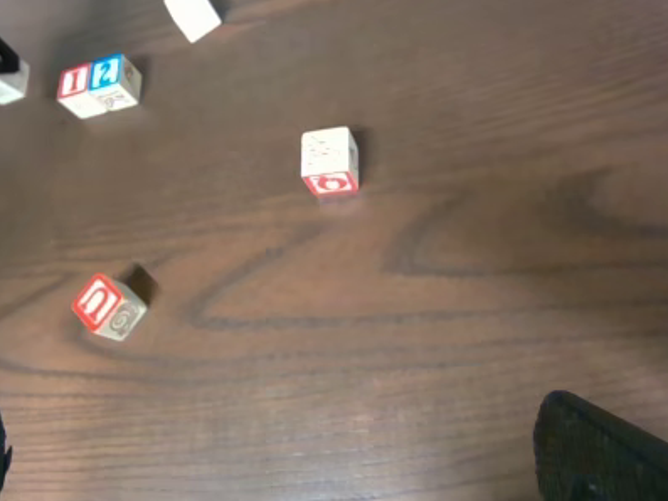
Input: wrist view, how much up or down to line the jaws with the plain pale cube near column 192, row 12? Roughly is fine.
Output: up 5 cm
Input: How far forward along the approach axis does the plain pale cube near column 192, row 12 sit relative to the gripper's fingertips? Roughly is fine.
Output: 39 cm
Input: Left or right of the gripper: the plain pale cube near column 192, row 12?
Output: left
